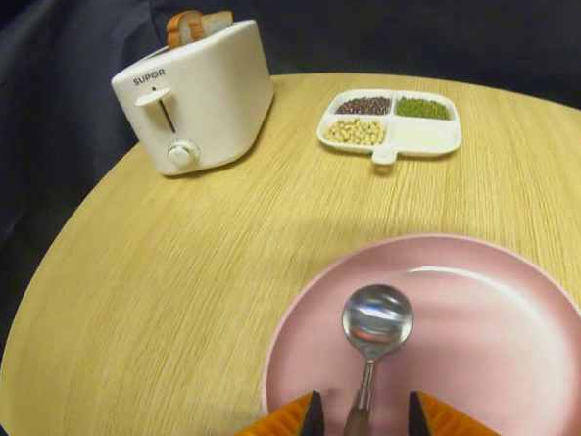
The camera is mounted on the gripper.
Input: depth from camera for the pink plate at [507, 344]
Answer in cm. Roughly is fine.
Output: Somewhere near 15 cm.
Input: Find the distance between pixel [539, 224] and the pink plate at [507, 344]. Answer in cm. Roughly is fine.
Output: Straight line: 13 cm.
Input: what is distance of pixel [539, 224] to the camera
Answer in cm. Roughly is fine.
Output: Roughly 21 cm.
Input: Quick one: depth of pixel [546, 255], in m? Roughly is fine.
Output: About 0.19 m from the camera.
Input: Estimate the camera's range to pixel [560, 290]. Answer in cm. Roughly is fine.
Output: 14 cm from the camera.
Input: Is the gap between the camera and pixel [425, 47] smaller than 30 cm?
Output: No
